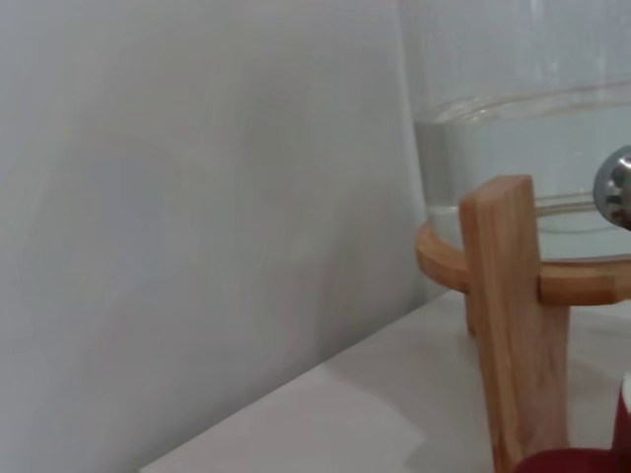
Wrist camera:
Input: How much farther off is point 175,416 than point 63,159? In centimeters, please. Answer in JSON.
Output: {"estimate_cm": 6.5}
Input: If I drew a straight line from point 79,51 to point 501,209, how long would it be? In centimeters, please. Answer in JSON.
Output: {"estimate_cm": 21.8}
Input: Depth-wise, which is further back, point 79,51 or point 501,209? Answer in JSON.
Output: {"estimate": "point 79,51"}
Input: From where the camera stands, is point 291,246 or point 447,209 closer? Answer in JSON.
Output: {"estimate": "point 447,209"}
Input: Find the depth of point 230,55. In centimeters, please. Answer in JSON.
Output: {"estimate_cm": 35.9}
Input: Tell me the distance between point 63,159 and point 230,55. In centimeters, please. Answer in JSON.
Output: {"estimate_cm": 11.6}
